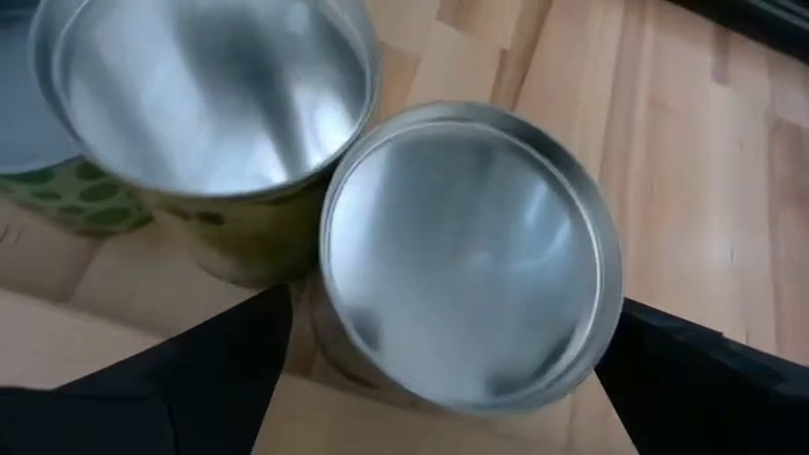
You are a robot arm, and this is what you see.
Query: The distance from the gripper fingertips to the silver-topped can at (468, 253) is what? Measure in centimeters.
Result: 2.4cm away.
